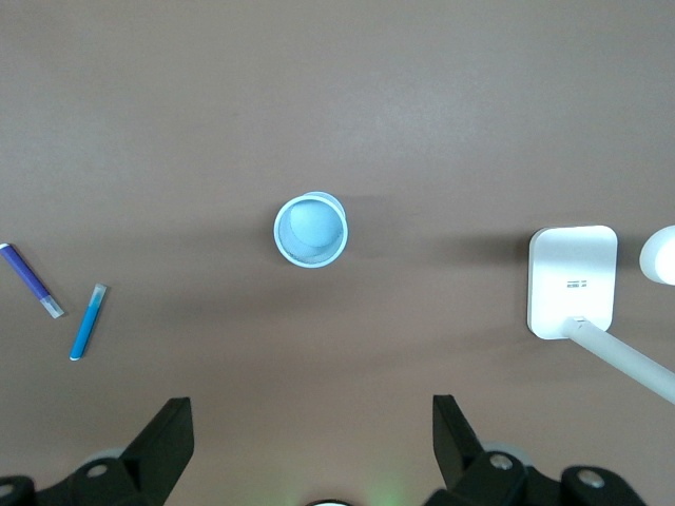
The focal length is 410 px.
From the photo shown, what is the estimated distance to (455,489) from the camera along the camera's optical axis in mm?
91

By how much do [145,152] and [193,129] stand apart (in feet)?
0.258

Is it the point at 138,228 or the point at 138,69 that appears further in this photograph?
the point at 138,228

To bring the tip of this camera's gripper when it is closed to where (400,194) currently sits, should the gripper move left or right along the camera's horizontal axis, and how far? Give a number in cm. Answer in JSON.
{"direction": "right", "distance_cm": 9.6}

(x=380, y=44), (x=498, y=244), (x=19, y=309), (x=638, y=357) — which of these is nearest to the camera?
(x=638, y=357)

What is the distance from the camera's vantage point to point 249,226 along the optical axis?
1.950ft

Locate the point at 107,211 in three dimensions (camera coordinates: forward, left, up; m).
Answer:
(0.595, 0.342, 0.064)

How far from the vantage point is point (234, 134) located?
56.6 cm

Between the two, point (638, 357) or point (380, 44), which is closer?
point (638, 357)

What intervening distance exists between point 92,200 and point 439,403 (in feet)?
2.013

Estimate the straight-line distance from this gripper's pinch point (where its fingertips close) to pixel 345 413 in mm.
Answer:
535

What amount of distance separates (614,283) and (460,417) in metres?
0.580

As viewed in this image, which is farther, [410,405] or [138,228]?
[410,405]

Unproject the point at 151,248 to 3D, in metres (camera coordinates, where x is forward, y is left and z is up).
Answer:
(0.606, 0.281, 0.010)

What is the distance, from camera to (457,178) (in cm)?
57.2

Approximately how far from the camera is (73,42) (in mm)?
543

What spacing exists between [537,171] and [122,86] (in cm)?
58.4

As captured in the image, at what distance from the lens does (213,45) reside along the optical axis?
1.772 feet

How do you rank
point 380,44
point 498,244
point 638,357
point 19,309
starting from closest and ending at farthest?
point 638,357 → point 380,44 → point 498,244 → point 19,309

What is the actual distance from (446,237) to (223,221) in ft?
1.068

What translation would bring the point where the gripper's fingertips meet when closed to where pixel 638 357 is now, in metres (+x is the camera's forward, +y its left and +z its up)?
(0.286, -0.343, -0.055)

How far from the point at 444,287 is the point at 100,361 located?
1.821 feet

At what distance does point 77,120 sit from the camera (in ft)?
1.857

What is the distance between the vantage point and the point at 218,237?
600 millimetres

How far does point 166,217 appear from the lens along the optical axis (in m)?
0.595

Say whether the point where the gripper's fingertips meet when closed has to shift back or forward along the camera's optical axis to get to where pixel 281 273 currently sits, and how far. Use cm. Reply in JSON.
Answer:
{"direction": "forward", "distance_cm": 44.6}

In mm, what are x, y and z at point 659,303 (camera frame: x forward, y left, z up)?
(605, -478, -72)
